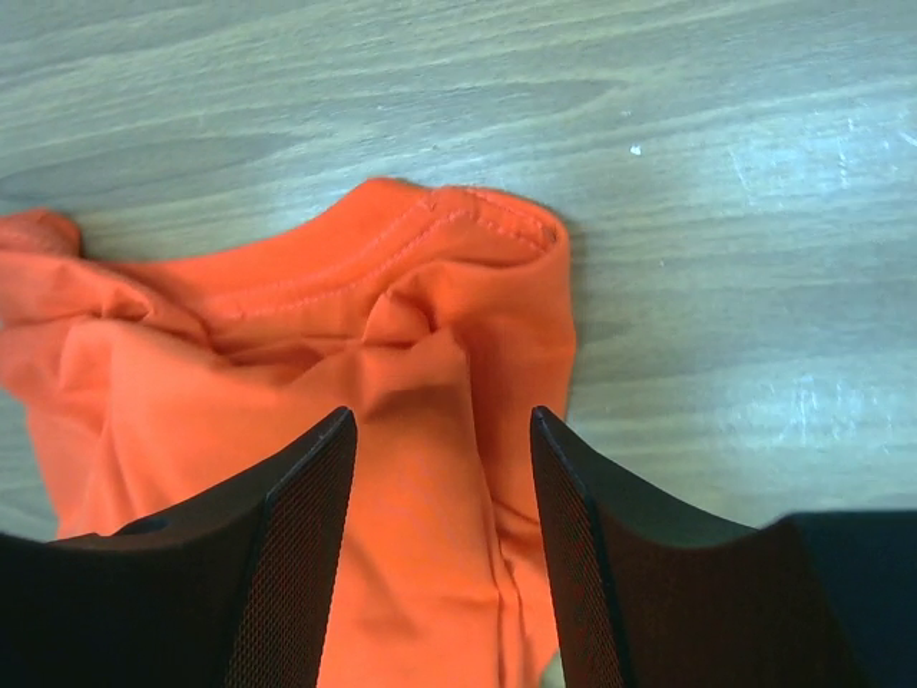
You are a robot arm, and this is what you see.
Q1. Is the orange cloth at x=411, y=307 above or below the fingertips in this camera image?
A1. above

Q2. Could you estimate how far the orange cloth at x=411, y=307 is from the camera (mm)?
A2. 173 mm

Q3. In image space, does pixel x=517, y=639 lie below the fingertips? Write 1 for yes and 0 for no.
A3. 1

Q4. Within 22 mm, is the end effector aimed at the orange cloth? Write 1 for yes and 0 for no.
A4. 1

